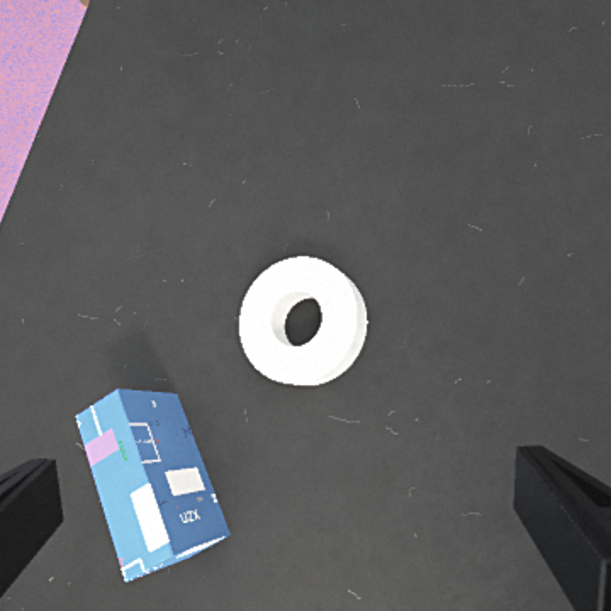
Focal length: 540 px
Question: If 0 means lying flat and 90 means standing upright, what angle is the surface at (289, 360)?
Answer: 0 degrees

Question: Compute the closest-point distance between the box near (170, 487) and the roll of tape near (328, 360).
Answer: 61 mm

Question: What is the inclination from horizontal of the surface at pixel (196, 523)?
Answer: 90 degrees

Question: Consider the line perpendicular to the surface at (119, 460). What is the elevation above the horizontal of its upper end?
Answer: 90 degrees

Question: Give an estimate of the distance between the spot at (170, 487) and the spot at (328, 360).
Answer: 107 mm

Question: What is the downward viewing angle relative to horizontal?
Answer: 64 degrees

